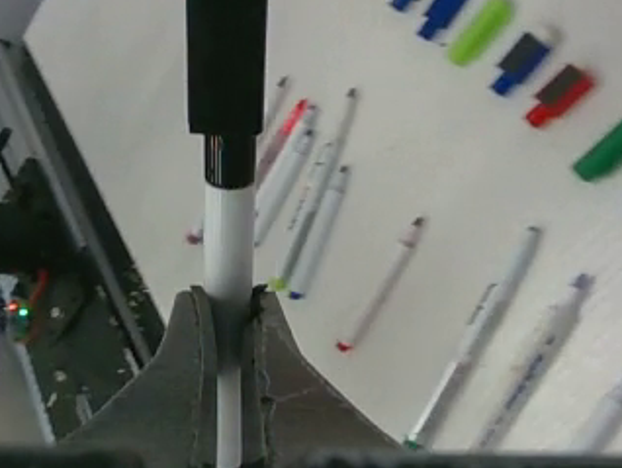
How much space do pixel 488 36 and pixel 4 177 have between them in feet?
1.786

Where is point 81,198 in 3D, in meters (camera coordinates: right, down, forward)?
(-0.207, -0.032, 0.673)

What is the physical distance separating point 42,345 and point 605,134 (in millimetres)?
493

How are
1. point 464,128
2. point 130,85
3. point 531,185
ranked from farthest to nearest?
point 130,85, point 464,128, point 531,185

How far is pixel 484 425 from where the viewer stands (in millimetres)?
378

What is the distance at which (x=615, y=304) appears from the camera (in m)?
0.350

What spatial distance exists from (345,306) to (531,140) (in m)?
0.140

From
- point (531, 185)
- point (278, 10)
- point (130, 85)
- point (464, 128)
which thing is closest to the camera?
point (531, 185)

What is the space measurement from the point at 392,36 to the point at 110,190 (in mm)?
295

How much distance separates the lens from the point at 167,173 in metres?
0.589

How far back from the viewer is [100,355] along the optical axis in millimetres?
599

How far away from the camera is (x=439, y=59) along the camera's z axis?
43.8 cm

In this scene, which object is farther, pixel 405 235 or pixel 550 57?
pixel 405 235

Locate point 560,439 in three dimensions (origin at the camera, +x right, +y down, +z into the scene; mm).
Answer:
(111, 92, 356)

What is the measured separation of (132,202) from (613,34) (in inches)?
15.12

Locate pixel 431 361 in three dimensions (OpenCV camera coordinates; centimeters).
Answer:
(6.2, 6.6, 40.6)

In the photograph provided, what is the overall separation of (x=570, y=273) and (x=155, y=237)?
326 millimetres

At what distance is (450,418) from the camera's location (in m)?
0.393

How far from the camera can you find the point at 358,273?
1.469 ft

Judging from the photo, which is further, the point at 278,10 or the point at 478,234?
the point at 278,10

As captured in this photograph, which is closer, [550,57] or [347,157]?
[550,57]

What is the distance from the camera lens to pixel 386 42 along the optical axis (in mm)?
465

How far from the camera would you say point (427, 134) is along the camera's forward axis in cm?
43.3
